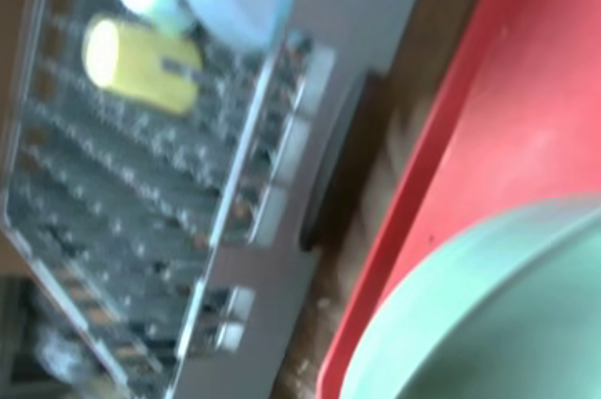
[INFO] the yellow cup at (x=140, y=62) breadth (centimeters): 6
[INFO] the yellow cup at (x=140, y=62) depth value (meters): 0.49
